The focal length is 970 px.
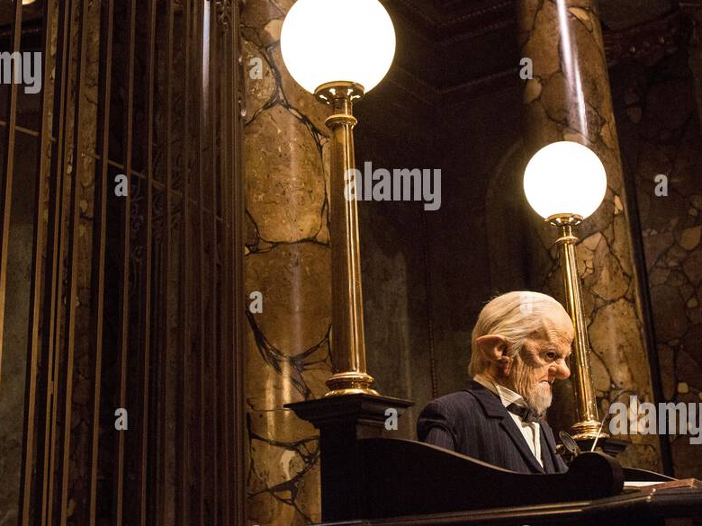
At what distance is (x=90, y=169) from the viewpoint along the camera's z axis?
20.9 ft

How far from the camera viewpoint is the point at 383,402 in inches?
104

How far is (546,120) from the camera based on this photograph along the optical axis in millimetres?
7280

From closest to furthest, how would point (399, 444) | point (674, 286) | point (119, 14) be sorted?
point (399, 444) → point (119, 14) → point (674, 286)

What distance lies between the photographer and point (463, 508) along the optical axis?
2347 millimetres

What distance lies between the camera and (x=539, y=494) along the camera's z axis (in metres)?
2.22

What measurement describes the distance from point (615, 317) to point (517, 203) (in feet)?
16.9

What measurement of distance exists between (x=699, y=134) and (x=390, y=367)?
4.33 m

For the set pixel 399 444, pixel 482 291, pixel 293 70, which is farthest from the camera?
pixel 482 291

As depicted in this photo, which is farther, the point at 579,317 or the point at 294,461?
the point at 579,317

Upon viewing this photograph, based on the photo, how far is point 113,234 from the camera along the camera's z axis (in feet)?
21.2

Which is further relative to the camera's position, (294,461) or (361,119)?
(361,119)

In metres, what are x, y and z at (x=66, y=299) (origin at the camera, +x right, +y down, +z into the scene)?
(-0.81, 0.10, 2.79)

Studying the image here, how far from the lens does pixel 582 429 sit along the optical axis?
4.34 m

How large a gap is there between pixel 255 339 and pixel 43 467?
3.47 feet

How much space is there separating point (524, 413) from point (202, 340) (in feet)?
3.59

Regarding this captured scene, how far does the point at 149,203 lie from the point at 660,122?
844 centimetres

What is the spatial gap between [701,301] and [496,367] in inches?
283

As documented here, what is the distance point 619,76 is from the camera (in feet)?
35.0

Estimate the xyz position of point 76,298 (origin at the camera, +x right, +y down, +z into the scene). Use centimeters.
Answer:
(-75, 9, 269)

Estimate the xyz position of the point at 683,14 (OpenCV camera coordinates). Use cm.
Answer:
(354, -265, 1010)

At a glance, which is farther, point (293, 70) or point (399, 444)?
point (293, 70)

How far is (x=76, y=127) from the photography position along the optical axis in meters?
2.79
